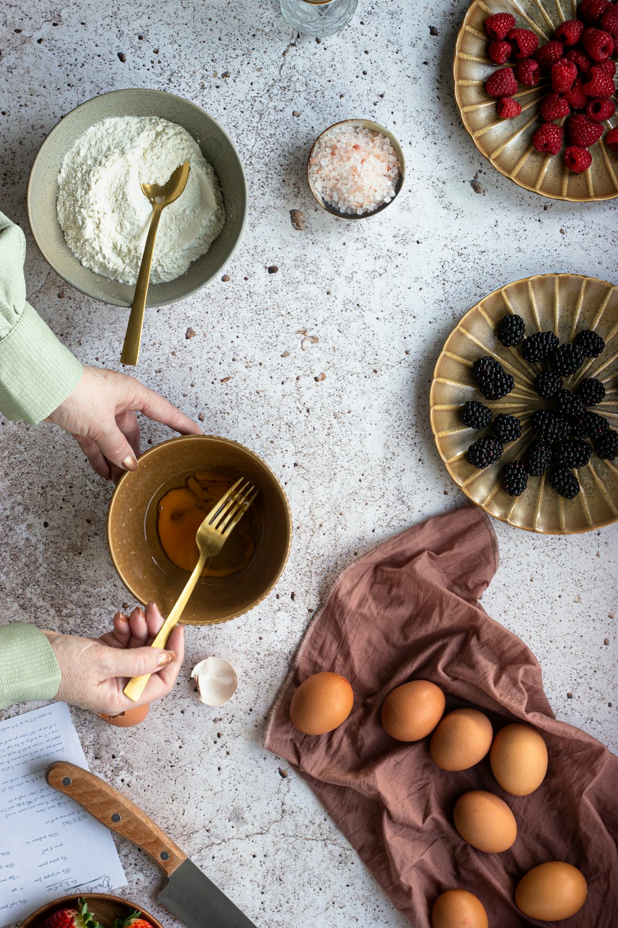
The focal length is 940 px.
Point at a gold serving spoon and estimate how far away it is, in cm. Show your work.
Position in the image: (143, 276)
Edge pixels: (124, 362), (185, 161)
Size in the image = sqrt((185 - 124)^2 + (362 - 161)^2) = 210 px
Physical size: about 15.5 cm
Distance from the camera = focal length * physical size / size in the image = 940 * 15.5 / 210 = 69.4 cm
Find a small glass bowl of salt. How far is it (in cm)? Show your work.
Position in the image: (355, 169)
Edge pixels: (330, 212), (380, 125)
Size in the image = sqrt((380 - 330)^2 + (212 - 125)^2) = 100 px
Physical size: about 7.9 cm
Distance from the camera = focal length * physical size / size in the image = 940 * 7.9 / 100 = 74.3 cm
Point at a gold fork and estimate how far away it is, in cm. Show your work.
Position in the image: (208, 549)
Edge pixels: (130, 698), (245, 480)
Size in the image = sqrt((245 - 130)^2 + (698 - 480)^2) = 246 px
Physical size: about 18.9 cm
Distance from the camera = focal length * physical size / size in the image = 940 * 18.9 / 246 = 72.2 cm
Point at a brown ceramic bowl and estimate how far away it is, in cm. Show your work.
Position in the image: (146, 543)
Edge pixels: (139, 459), (257, 602)
Size in the image = sqrt((257 - 139)^2 + (602 - 459)^2) = 185 px
Physical size: about 14.5 cm
Distance from the camera = focal length * physical size / size in the image = 940 * 14.5 / 185 = 73.7 cm
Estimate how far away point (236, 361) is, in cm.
78.1
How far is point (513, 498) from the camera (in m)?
0.773
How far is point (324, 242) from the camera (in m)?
0.777
